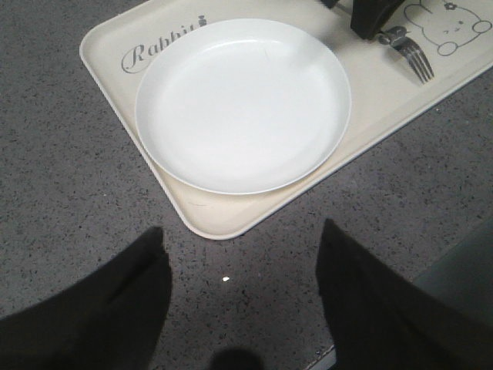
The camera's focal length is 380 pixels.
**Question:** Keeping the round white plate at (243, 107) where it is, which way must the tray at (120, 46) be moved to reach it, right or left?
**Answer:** Right

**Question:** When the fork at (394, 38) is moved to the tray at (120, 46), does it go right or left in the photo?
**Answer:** Left

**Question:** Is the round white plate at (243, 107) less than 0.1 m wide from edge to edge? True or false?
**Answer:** False

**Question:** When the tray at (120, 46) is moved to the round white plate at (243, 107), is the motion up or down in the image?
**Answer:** Down

